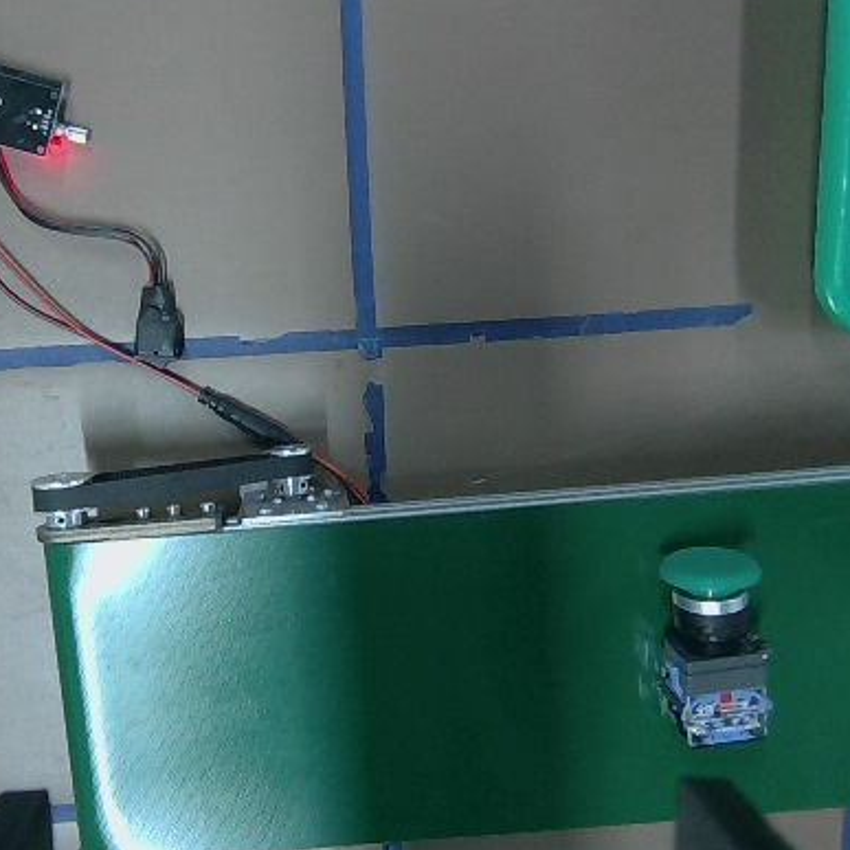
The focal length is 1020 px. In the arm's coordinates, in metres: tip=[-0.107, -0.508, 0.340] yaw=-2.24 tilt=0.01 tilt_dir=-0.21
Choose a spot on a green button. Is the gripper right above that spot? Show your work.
Green button: at (697, 569)
Going straight down, the gripper lands at: (311, 502)
Gap right in the image: about 0.160 m
Gap up in the image: about -0.029 m
Image right, in the arm's axes = (cos(yaw), sin(yaw)) = (cos(-2.24), sin(-2.24)) = (-0.620, -0.784)
Image up, in the arm's axes = (-sin(yaw), cos(yaw)) = (0.784, -0.620)
Move = gap right * image right + gap up * image up = 0.160 * (-0.620, -0.784) + (-0.029) * (0.784, -0.620) = (-0.122, -0.107) m
Target = tip + move = (-0.107, -0.508) + (-0.122, -0.107) = (-0.229, -0.615) m
Length of the move = sqrt((-0.122)^2 + (-0.107)^2) = 0.162 m
Lined up (within 0.02 m)? 0.162 >= 0.02, so no
